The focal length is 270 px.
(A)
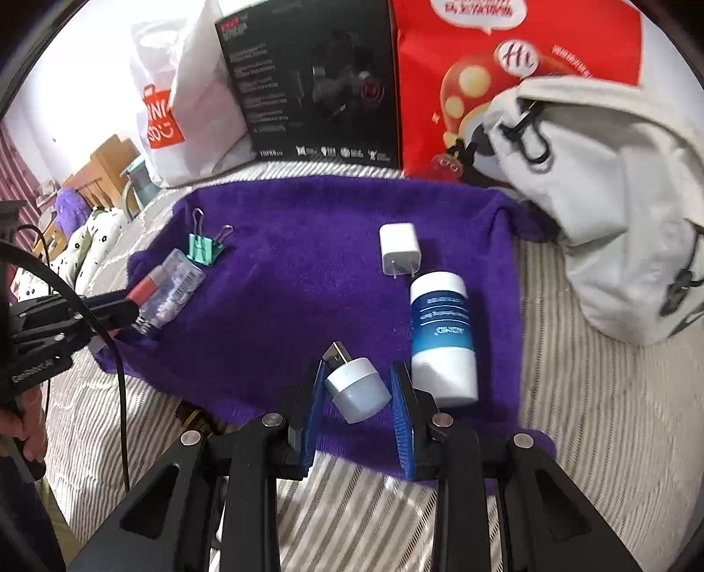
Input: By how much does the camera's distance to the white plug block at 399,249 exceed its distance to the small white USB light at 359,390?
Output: 7.7cm
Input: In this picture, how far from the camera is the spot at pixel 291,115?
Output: 26.6cm
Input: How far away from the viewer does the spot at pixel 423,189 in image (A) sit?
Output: 21.1cm
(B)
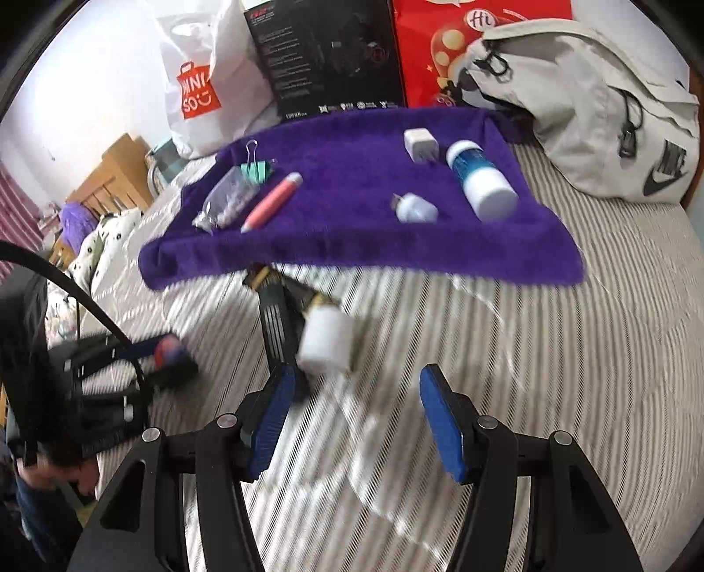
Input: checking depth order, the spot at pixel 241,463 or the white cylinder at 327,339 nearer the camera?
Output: the spot at pixel 241,463
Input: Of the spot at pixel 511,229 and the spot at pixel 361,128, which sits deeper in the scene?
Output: the spot at pixel 361,128
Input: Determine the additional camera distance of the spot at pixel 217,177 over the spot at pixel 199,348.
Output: 9.0cm
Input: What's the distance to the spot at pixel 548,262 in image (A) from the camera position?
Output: 19.8cm
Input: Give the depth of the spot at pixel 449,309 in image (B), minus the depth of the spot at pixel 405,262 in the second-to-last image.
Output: -2.7cm
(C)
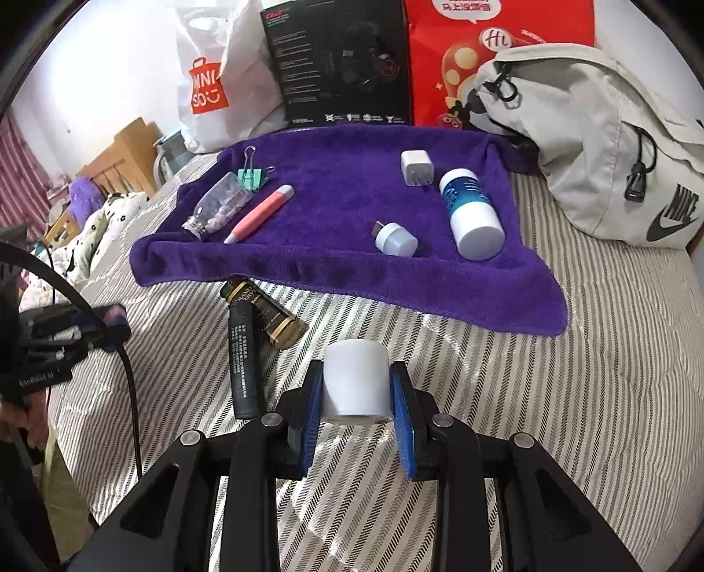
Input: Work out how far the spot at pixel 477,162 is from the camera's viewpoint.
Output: 24.2cm
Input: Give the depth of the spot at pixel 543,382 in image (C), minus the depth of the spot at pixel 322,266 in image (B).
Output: -6.4cm
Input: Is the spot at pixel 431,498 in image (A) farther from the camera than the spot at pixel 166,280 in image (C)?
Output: nope
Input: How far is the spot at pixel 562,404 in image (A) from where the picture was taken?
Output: 13.6cm
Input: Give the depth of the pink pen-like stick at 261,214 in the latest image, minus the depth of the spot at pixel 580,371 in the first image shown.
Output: 9.4cm
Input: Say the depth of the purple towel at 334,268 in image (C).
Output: 17.0cm
